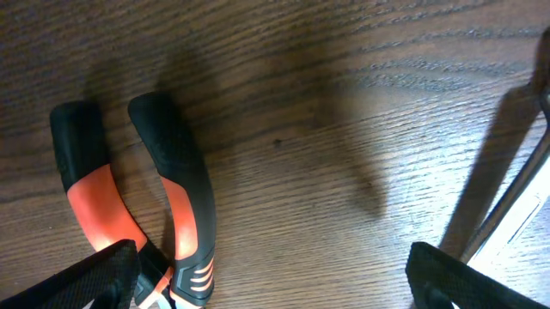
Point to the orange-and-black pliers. x=103, y=205
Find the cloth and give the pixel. not in frame
